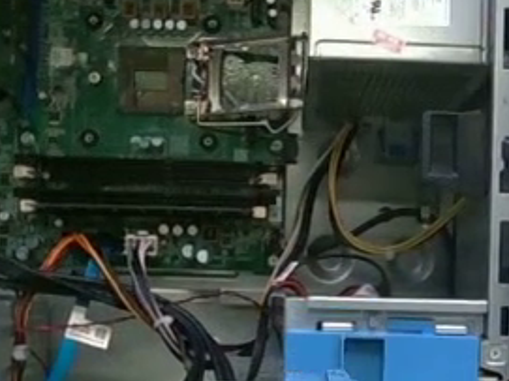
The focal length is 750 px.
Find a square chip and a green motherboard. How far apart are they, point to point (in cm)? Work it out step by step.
Square chip: pixel (151, 70), depth ~ 46.5 cm
Green motherboard: pixel (62, 4), depth ~ 46.8 cm
Difference in the image plane ~ 7.1 cm
Depth difference = 46.8 - 46.5 = 0.3 cm
Distance = sqrt(difference in the image plane**2 + depth difference**2) = sqrt(7.1**2 + 0.3**2) = 7.1 cm
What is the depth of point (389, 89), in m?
0.373
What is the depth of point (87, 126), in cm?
46.5
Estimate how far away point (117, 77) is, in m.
0.466
